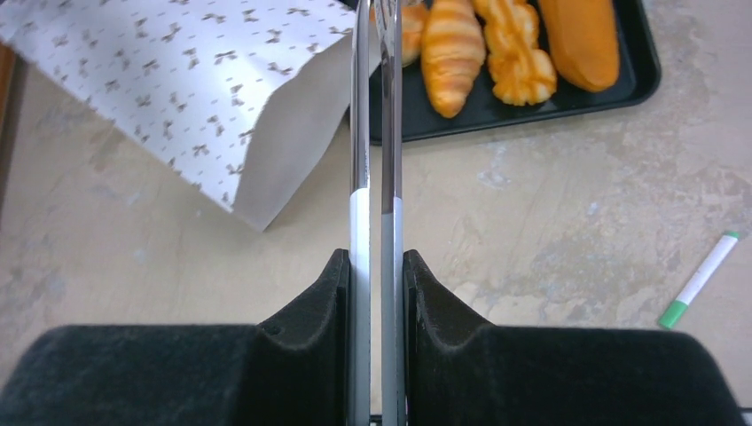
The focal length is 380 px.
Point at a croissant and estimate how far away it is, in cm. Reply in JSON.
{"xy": [452, 55], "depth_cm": 39.0}
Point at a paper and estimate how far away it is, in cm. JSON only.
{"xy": [176, 66], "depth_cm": 32.5}
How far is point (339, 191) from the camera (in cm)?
43.9
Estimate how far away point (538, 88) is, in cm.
41.1
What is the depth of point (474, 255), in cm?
41.5
